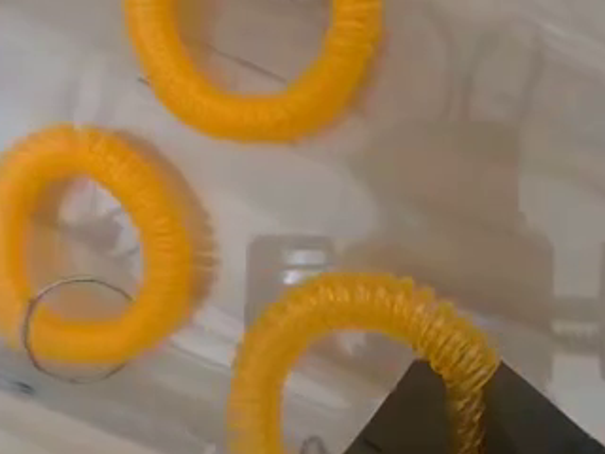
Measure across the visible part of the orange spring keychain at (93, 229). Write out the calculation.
Physical size ≈ 5.3 cm
Endpoints: (83, 361), (102, 131)
Apparent size = √((102 - 83)² + (361 - 131)²) = 231 px
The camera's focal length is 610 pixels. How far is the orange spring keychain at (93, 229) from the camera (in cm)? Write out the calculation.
Distance = focal length · physical size / apparent size = 610 · 5.3 / 231 = 14.0 cm
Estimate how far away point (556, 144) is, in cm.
13.3
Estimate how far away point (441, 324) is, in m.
0.103
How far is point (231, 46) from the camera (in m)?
0.133
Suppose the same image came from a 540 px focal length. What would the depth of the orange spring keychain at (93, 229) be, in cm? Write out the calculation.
Distance = focal length · physical size / apparent size = 540 · 5.3 / 231 = 12.4 cm
